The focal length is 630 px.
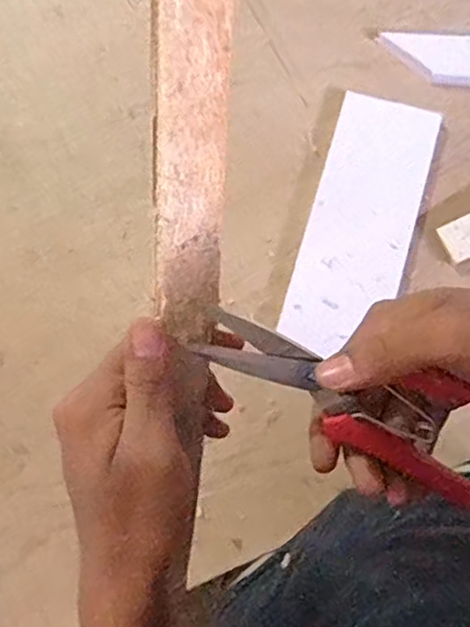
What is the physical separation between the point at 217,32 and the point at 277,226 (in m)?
0.473

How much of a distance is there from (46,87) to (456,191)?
51.5cm

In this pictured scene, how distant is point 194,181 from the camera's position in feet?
0.942

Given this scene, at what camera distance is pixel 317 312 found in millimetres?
707

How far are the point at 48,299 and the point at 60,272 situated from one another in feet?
0.115

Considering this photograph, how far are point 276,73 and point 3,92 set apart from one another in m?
0.344

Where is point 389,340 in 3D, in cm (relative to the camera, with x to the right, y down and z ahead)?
(6.9, 1.2, 28.7)

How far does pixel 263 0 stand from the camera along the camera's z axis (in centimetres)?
80.3

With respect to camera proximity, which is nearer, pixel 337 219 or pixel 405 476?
pixel 405 476

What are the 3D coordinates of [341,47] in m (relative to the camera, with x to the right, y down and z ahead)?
(0.134, -0.334, 0.788)

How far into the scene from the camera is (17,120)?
76.9cm

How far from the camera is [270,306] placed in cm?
71.5

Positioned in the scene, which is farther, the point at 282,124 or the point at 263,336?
the point at 282,124

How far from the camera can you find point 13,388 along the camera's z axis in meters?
0.708

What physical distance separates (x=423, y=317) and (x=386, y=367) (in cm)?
2.9

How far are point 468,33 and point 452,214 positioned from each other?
0.232m

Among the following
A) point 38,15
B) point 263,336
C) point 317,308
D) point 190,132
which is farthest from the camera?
point 38,15

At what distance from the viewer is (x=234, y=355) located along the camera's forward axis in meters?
0.320

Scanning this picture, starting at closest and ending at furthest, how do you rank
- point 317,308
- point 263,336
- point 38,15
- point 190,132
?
point 190,132
point 263,336
point 317,308
point 38,15

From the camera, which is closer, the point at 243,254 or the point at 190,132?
the point at 190,132

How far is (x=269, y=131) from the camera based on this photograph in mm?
764

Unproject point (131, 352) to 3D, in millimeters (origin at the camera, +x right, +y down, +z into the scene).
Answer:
(-49, 18, 298)

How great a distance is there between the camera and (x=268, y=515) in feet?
2.237
